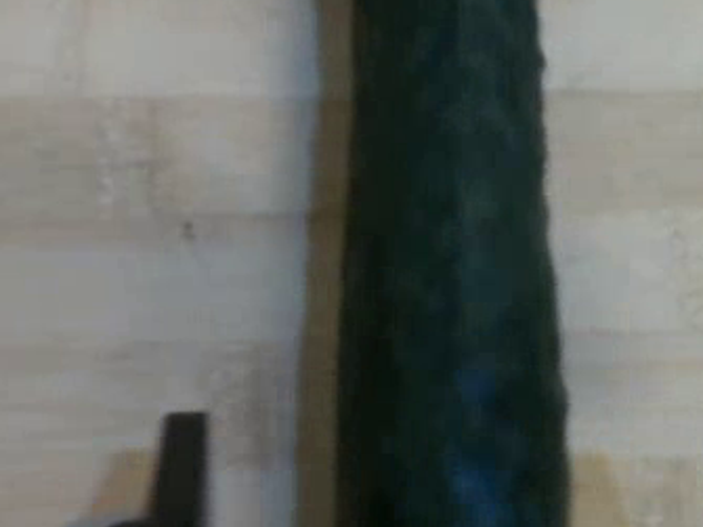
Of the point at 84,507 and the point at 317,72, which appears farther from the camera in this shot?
the point at 317,72

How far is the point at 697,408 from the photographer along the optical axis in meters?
0.25

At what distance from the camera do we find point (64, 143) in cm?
24.3

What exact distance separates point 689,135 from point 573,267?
3.8 centimetres

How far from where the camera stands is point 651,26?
0.887 ft

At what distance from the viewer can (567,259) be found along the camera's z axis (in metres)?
0.25

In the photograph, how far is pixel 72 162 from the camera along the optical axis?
0.795ft

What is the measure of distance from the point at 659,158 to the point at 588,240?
0.02 meters

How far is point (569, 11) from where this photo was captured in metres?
0.27

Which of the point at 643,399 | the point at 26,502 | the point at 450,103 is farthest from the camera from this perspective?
the point at 643,399

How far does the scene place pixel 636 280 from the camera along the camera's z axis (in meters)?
0.25

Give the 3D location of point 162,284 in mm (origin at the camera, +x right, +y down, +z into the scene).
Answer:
(-36, 4, 239)

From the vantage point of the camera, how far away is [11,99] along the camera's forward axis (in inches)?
9.57

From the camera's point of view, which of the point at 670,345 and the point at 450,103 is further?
the point at 670,345

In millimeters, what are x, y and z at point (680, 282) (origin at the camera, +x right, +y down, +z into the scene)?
(63, 4, 255)

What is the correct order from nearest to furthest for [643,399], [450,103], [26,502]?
[450,103] < [26,502] < [643,399]

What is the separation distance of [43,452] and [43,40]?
0.268 feet

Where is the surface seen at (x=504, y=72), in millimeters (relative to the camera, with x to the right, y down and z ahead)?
(24, -30, 205)

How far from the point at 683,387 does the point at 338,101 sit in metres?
0.09

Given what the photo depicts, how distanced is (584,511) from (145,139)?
4.26 inches

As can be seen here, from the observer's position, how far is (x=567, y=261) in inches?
9.97

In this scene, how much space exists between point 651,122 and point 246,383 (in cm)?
9.8
